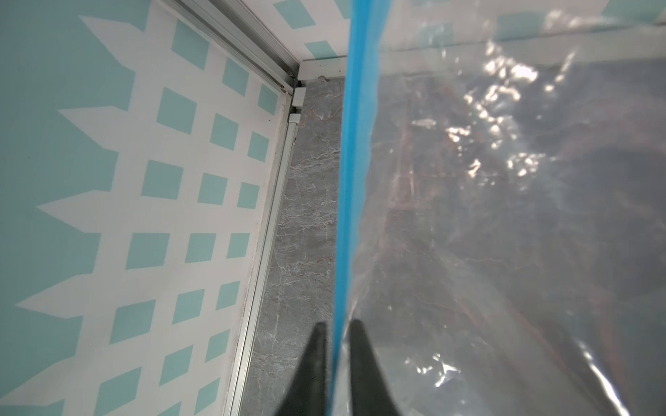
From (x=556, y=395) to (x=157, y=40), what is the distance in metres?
0.36

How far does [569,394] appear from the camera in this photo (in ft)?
0.46

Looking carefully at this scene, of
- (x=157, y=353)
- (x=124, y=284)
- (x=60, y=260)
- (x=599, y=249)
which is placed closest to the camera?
(x=599, y=249)

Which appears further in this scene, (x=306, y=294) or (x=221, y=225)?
(x=221, y=225)

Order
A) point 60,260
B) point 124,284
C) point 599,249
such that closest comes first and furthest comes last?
1. point 599,249
2. point 60,260
3. point 124,284

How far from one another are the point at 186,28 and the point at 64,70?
94mm

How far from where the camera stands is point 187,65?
21.1 centimetres

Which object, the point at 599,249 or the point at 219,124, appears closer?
the point at 599,249

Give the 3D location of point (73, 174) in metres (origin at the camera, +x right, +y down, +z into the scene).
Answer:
(-0.177, -0.021, 0.164)

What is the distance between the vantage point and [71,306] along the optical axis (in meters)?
0.18

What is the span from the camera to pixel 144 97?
18.9 cm

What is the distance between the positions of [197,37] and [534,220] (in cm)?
30.2

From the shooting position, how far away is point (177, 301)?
9.59 inches

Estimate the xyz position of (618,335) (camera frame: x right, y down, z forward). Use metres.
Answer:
(0.160, 0.067, 0.134)

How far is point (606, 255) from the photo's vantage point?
13.7 cm

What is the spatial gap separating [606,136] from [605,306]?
9.4cm

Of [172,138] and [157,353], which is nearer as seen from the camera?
[172,138]

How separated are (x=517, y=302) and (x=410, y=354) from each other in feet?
0.26

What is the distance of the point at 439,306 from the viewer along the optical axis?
173mm

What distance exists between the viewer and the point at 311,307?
0.735 ft

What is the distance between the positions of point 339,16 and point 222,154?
0.17m

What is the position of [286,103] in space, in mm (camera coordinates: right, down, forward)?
(-56, -119, 287)

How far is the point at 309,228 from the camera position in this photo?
9.18 inches
